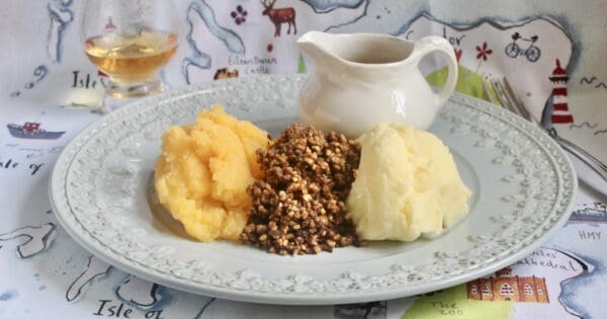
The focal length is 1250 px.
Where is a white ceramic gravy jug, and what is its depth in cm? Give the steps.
Location: (370, 82)
Endpoints: (304, 84), (455, 78)
Size in the image = sqrt((455 - 304)^2 + (84 - 78)^2) = 151 px
Actual size ≈ 9.0 cm
Depth = focal length * actual size / size in the image = 1250 * 9.0 / 151 = 74.5 cm
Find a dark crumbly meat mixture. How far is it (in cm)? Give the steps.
Location: (304, 192)
Endpoints: (280, 253), (328, 133)
Size in the image = sqrt((328 - 280)^2 + (253 - 133)^2) = 129 px
Actual size ≈ 6.9 cm
Depth = focal length * actual size / size in the image = 1250 * 6.9 / 129 = 66.9 cm
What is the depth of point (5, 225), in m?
0.709
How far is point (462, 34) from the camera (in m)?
0.910
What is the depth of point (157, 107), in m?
0.815
